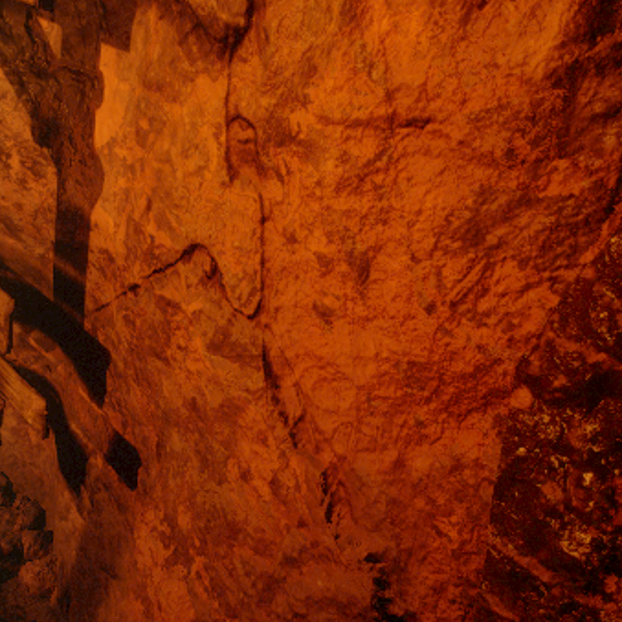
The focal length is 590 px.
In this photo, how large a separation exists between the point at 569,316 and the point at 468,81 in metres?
0.54

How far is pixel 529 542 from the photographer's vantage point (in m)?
1.31

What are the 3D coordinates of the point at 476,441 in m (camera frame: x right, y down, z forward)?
(0.38, 0.32, 1.43)

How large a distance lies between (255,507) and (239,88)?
1346mm

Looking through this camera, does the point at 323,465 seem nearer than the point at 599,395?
No

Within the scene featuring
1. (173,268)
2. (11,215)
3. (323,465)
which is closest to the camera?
(323,465)

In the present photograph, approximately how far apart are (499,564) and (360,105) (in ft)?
3.72

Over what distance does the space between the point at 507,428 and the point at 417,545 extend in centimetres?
40

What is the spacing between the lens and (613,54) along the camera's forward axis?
1249mm

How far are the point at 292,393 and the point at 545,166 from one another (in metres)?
0.95

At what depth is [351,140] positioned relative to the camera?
5.10 ft

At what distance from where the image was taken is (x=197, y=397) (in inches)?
88.5

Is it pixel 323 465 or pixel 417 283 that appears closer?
pixel 417 283

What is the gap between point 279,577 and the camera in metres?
1.86

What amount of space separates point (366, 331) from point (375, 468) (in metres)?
0.38

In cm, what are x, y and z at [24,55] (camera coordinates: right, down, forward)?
(-129, -113, 265)

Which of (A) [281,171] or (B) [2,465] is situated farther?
(B) [2,465]

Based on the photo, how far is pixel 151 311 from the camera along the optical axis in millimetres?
2384

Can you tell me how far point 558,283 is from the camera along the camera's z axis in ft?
4.34

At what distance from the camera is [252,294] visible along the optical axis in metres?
1.95

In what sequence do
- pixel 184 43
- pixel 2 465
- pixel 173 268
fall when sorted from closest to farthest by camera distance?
pixel 184 43, pixel 173 268, pixel 2 465

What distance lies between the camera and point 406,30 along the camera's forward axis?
4.71 feet

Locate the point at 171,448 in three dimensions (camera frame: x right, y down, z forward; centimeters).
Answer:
(-62, 61, 247)
